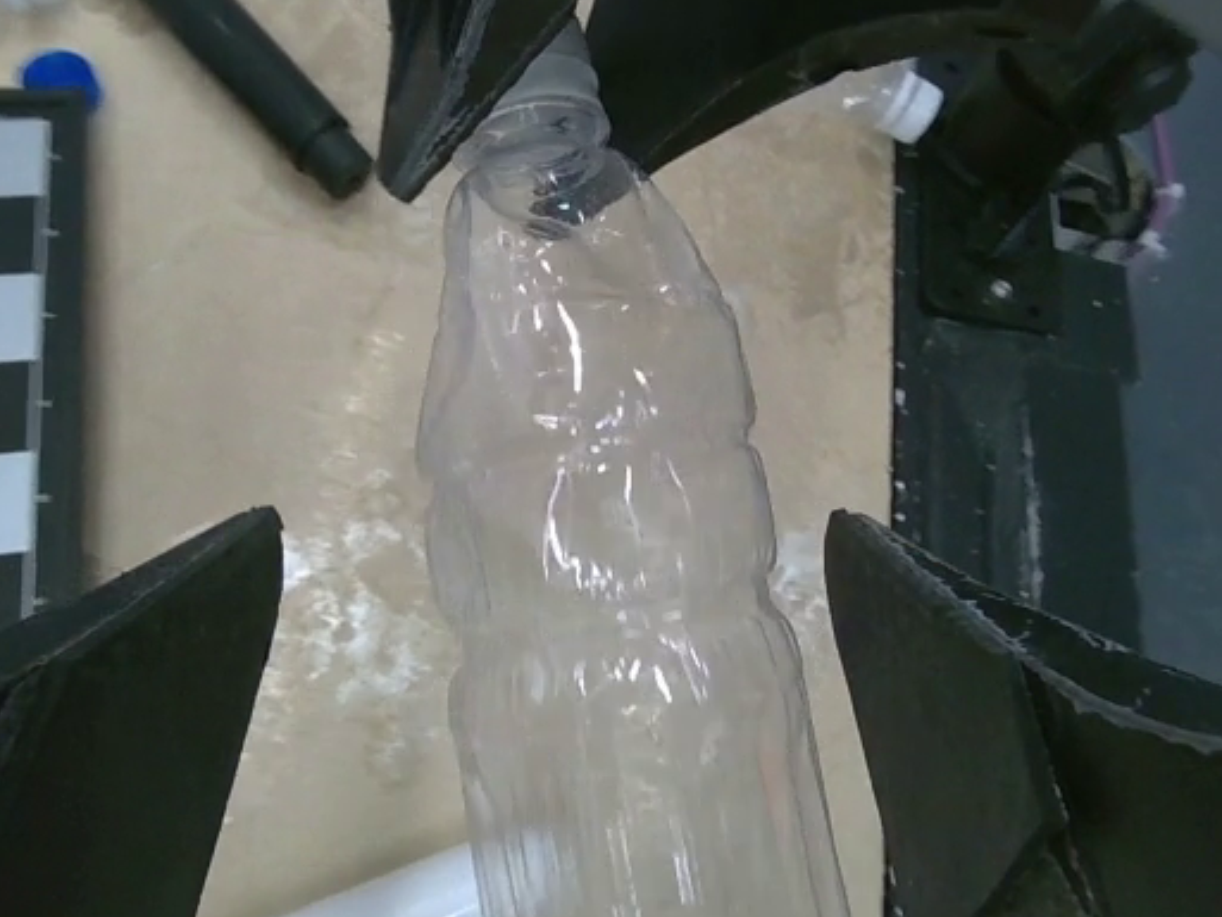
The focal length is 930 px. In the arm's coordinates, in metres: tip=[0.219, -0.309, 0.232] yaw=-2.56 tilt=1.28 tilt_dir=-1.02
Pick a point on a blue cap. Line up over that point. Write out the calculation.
Blue cap: at (53, 67)
Where the gripper would land: (498, 690)
Gap right in the picture ≈ -0.200 m
Gap up in the picture ≈ 0.242 m
Picture right, in the arm's axes = (cos(yaw), sin(yaw)) = (cos(-2.56), sin(-2.56)) = (-0.836, -0.549)
Picture up, in the arm's axes = (-sin(yaw), cos(yaw)) = (0.549, -0.836)
Move = gap right × picture right + gap up × picture up = -0.200 × (-0.836, -0.549) + 0.242 × (0.549, -0.836) = (0.300, -0.093) m
New position = tip + move = (0.219, -0.309) + (0.300, -0.093) = (0.519, -0.402) m
Distance to move = √(0.300² + (-0.093)²) = 0.314 m
Already lined up (within 0.02 m)? 0.314 ≥ 0.02, so no
